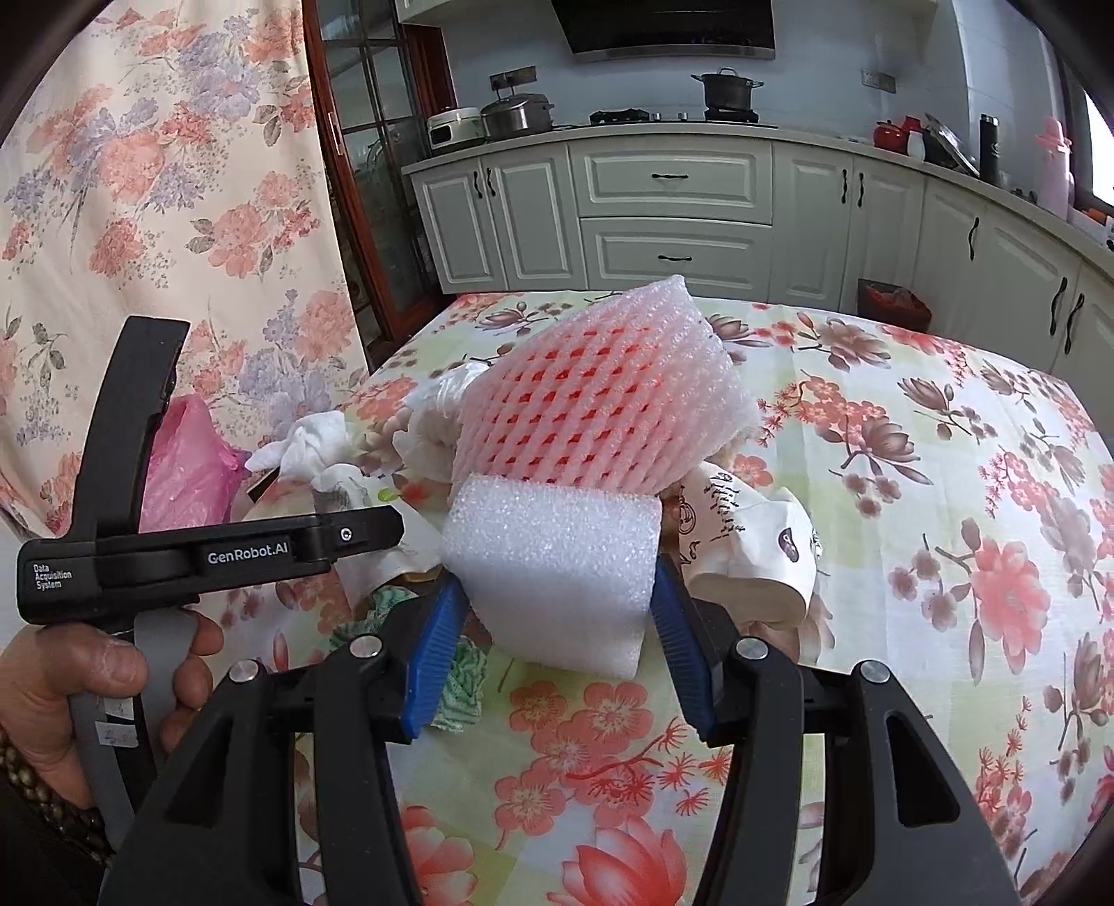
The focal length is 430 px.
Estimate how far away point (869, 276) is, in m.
1.173
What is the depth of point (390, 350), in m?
1.860
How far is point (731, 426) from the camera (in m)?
0.110
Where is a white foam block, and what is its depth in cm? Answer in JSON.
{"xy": [554, 564], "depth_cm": 9.6}
